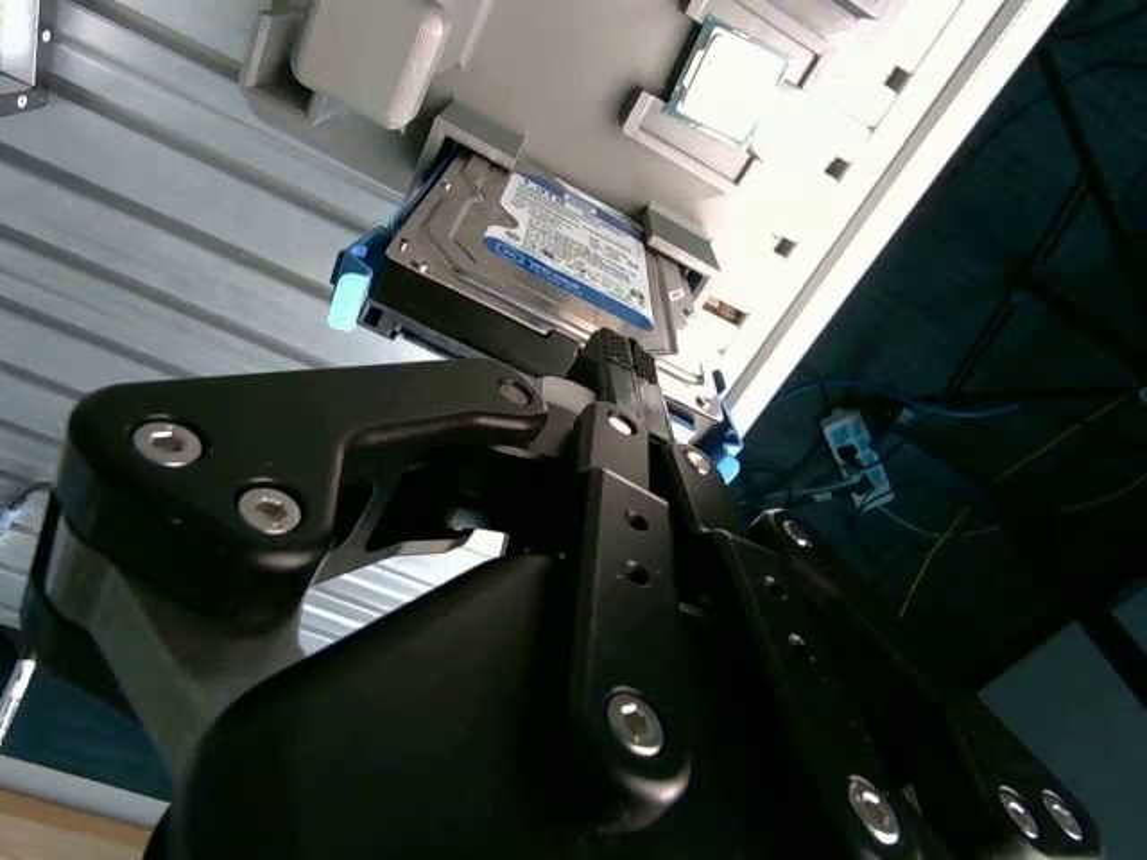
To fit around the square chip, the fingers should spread 3.7 centimeters.
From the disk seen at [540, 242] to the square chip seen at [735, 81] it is 11.5 centimeters.
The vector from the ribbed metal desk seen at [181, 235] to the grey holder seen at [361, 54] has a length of 22.1 centimeters.
